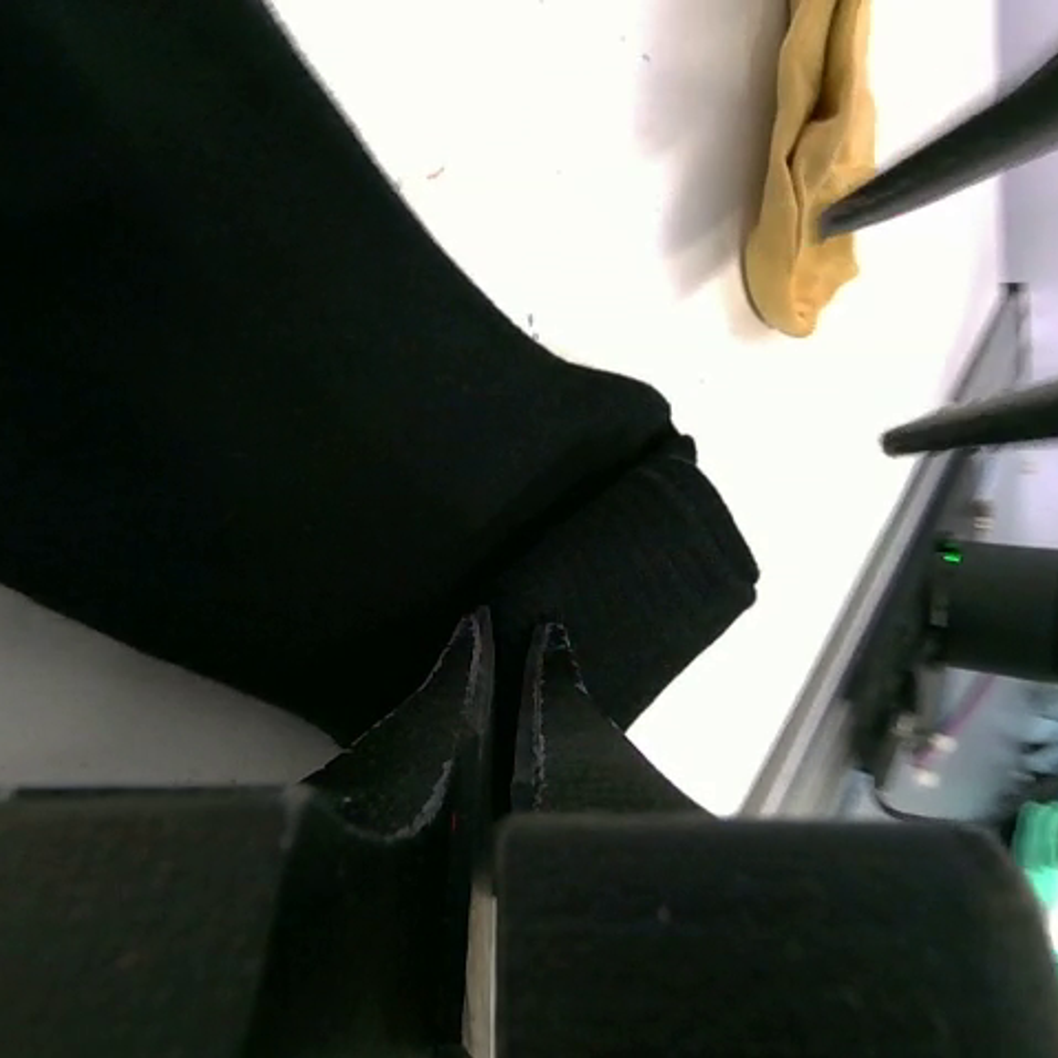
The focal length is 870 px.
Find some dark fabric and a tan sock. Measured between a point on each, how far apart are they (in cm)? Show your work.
Dark fabric: pixel (175, 376), depth ~ 11.0 cm
Tan sock: pixel (824, 131), depth ~ 23.8 cm
Gap in the image plane ~ 15.4 cm
Depth gap = 23.8 - 11.0 = 12.8 cm
Straight-line distance = sqrt(gap in the image plane**2 + depth gap**2) = sqrt(15.4**2 + 12.8**2) = 20.0 cm
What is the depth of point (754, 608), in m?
0.280
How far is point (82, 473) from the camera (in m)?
0.104
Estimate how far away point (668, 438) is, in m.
0.185
